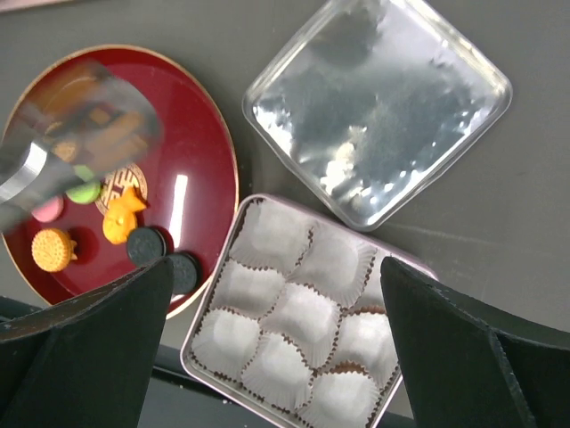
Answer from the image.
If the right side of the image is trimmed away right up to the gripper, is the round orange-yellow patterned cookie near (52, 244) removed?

no

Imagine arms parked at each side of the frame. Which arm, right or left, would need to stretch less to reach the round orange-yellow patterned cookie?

left

